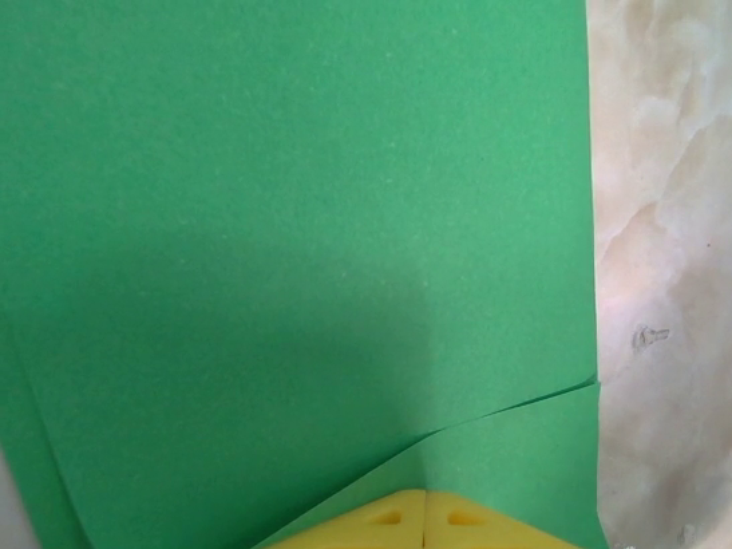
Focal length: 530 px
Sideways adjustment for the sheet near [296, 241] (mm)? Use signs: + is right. -18
